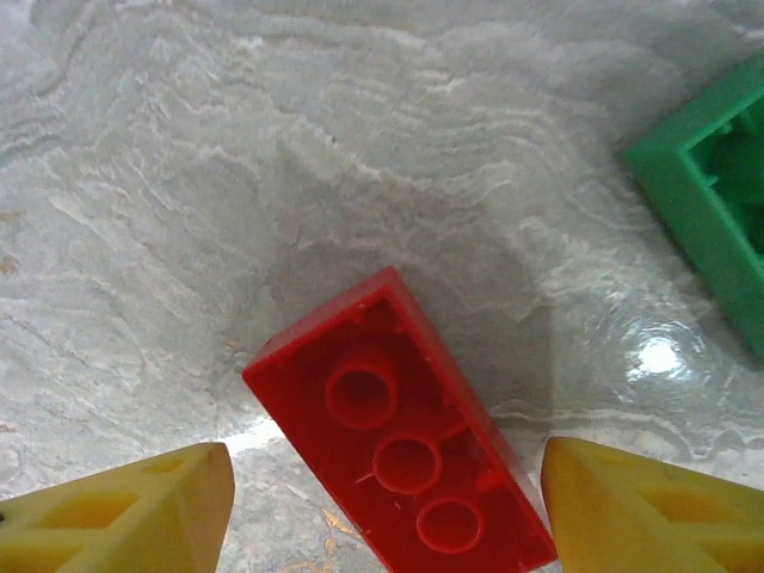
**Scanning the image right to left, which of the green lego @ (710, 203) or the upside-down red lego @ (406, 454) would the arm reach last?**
The upside-down red lego.

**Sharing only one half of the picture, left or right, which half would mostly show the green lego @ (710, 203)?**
Right.

